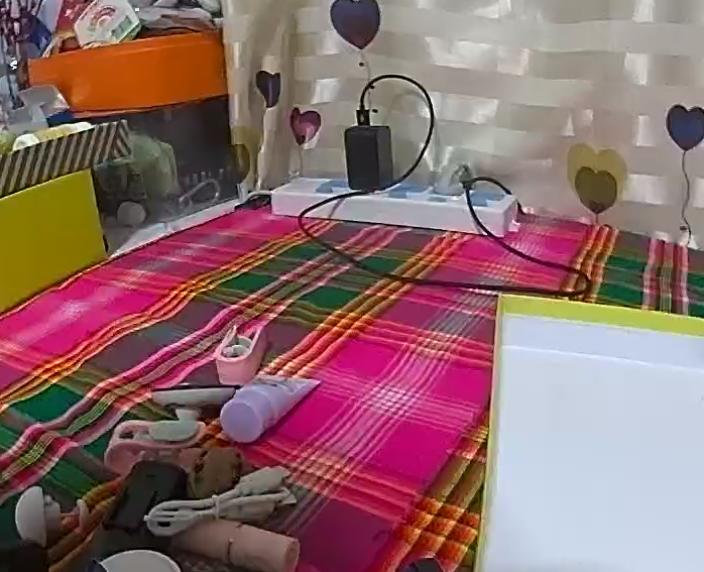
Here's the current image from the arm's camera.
What distance is the yellow-rimmed white tray at (657, 506) from the camera at?
Answer: around 9.4 inches
what is distance of pixel (323, 175) to the camera
Answer: around 30.1 inches
Let me know the depth of pixel (595, 330).
Answer: around 14.0 inches
Estimate depth: pixel (590, 209).
Answer: around 24.5 inches
